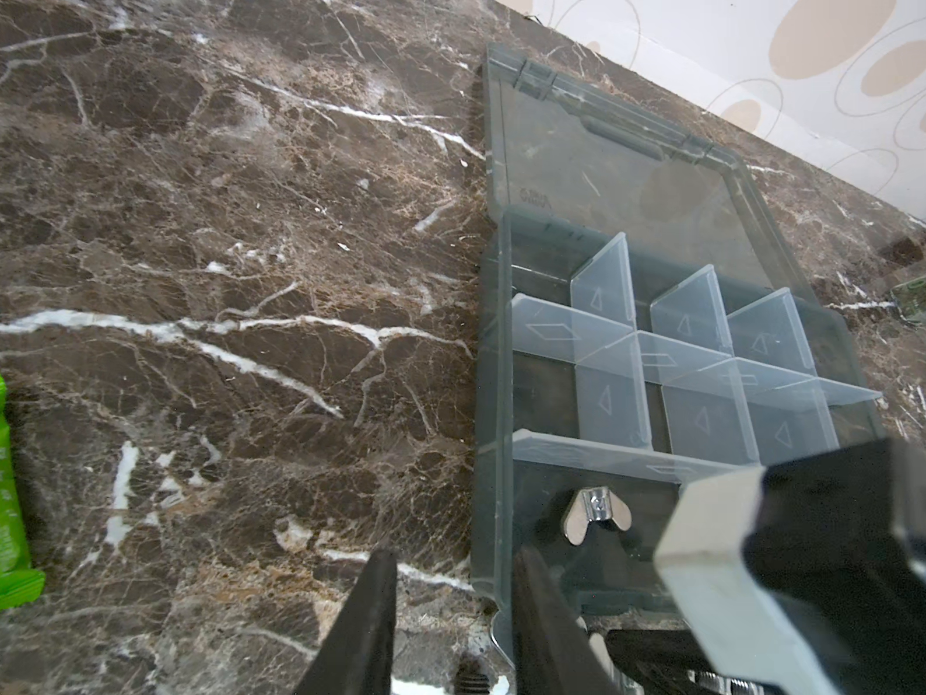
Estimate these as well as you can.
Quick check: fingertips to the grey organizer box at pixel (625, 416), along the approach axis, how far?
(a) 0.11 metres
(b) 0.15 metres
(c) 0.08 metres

(a) 0.11 metres

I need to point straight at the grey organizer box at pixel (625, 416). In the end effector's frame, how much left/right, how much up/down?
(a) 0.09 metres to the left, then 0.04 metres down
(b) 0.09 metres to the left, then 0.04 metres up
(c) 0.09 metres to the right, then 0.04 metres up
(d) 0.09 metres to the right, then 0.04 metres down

(d) 0.09 metres to the right, then 0.04 metres down

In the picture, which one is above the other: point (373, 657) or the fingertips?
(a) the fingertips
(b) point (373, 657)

(a) the fingertips

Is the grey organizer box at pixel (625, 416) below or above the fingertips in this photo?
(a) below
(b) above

(b) above

